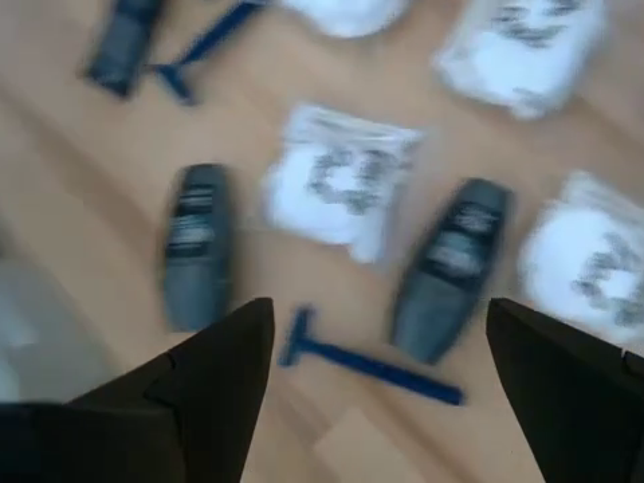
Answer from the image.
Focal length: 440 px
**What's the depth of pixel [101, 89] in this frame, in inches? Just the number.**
13.2

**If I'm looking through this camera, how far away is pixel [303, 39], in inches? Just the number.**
11.7

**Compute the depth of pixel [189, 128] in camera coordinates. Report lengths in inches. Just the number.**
12.4

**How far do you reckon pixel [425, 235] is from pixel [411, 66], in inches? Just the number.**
4.5

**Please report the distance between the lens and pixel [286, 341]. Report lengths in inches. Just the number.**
11.2

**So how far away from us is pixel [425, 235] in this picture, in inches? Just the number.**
9.7

